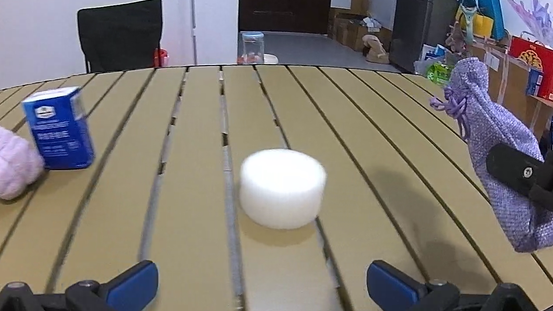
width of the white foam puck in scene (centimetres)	5.8
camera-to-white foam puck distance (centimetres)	21.2
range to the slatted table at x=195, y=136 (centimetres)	33.3
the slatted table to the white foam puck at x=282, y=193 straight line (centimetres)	15.7
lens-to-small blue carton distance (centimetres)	24.5
